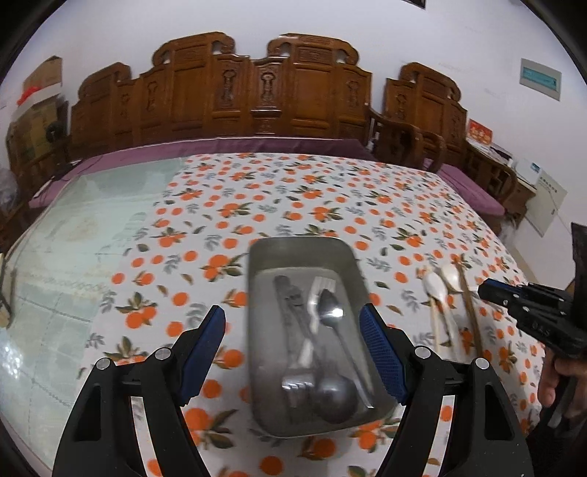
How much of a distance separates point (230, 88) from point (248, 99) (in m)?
0.13

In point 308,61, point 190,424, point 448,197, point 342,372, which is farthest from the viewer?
point 308,61

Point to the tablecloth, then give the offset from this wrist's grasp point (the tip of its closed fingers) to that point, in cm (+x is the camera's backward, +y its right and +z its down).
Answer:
(330, 206), offset (-29.7, 7.3, -11.9)

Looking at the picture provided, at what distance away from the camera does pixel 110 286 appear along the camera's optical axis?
244 mm

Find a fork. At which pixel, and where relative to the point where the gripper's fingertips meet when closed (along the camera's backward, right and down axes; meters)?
(316, 294), offset (-0.126, 0.027, 0.016)

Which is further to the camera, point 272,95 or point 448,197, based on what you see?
point 272,95

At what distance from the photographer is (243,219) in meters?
0.38

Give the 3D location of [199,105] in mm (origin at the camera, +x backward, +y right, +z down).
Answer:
(-1003, -528, -811)

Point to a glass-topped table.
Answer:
(73,228)

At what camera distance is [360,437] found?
0.15m

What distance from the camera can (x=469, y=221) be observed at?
466 mm

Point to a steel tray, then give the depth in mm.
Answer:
[259, 279], 282 mm

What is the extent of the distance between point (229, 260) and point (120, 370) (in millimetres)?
247

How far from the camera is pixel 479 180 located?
41.73 inches

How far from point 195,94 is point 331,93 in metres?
0.77

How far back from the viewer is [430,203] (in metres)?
0.50

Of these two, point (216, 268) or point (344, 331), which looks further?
point (216, 268)

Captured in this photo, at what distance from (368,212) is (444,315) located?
0.797ft

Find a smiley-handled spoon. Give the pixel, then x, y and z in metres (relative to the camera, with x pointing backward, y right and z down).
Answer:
(335, 399), at (-0.177, 0.040, 0.141)

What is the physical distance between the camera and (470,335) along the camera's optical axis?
232 millimetres

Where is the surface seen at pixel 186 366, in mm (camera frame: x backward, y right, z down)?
(-69, -40, 43)

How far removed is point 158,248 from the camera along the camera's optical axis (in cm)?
30.8
